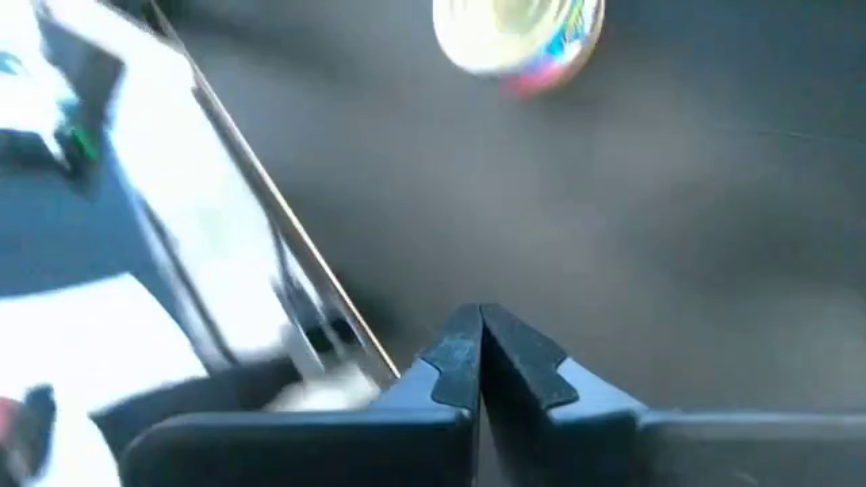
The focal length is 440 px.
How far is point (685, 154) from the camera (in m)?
0.232
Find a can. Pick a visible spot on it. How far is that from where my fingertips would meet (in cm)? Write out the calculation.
Where the fingertips would meet: at (481, 319), depth ~ 10.9 cm
Can: at (516, 41), depth ~ 22.2 cm
Ahead = object depth - fingertip depth = 22.2 - 10.9 = 11.3 cm
Right of the fingertips ~ 2.9 cm
Down from the fingertips ~ -12.2 cm
Total distance = sqrt(ahead**2 + right**2 + down**2) = sqrt(11.3**2 + 2.9**2 + (-12.2)**2) = 16.9 cm
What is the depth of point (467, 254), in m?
0.305
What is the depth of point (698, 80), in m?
0.226
